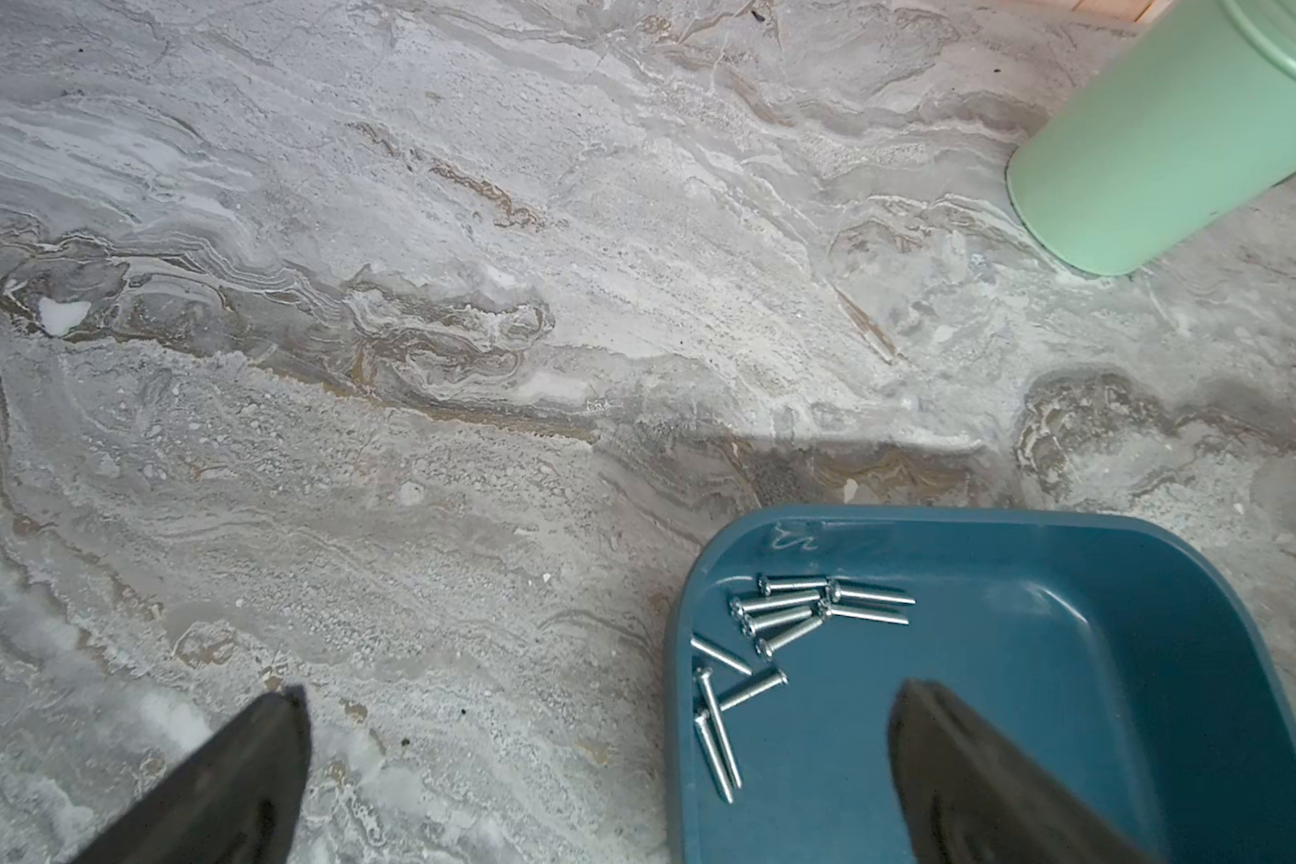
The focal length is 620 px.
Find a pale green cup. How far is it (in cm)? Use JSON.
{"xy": [1248, 83], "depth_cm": 28.8}
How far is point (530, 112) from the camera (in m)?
0.368
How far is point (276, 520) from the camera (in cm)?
26.3
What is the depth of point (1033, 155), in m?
0.389
